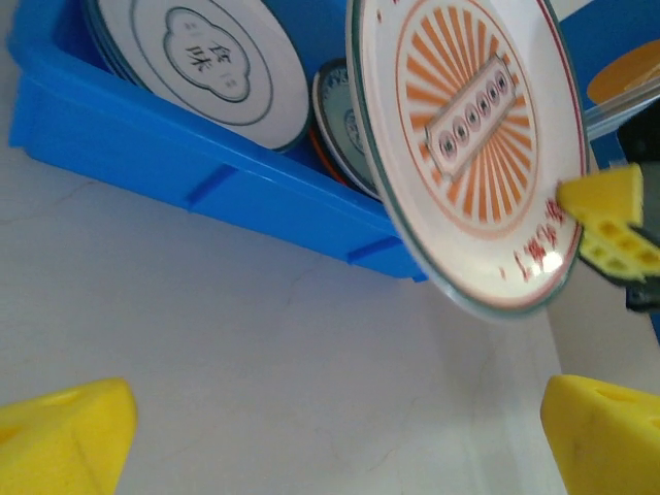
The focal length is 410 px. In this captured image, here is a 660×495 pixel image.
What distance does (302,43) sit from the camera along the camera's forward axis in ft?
1.274

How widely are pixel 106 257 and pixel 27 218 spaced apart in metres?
0.043

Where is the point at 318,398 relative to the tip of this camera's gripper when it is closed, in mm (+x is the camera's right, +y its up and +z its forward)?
(-11, -80, 213)

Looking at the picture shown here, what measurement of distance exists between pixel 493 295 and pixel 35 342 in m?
0.216

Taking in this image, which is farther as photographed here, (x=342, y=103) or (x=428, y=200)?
(x=342, y=103)

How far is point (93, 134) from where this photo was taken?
199 mm

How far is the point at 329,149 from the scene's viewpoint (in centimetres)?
35.2

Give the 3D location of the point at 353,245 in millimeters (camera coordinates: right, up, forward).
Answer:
(19, 1, 336)

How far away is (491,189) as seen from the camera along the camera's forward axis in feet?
0.616

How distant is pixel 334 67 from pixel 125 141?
0.247 metres

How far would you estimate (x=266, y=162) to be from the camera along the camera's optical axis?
8.34 inches

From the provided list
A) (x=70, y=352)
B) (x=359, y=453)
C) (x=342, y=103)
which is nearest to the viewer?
(x=70, y=352)

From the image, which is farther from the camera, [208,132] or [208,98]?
[208,98]

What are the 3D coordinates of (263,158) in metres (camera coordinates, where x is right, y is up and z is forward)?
(-0.035, 0.046, 0.211)

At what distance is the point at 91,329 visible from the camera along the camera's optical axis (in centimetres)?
21.8

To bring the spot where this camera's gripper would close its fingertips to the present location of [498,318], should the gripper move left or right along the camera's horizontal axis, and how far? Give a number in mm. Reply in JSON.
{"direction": "right", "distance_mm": 64}

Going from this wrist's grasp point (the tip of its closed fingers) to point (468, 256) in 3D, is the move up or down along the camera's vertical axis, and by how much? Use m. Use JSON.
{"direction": "up", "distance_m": 0.031}

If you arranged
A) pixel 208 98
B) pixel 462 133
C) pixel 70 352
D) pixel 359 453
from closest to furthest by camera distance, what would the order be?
pixel 462 133 → pixel 70 352 → pixel 208 98 → pixel 359 453

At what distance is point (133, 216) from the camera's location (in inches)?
9.97

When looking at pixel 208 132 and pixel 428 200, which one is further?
pixel 208 132

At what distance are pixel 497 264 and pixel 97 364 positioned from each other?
208 millimetres

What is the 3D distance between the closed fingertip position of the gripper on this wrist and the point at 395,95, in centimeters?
10.7

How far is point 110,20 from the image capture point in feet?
0.793

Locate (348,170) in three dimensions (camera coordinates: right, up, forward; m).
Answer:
(0.015, 0.067, 0.356)

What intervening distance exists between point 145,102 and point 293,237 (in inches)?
6.60

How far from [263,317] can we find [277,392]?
54mm

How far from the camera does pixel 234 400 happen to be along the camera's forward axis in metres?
0.261
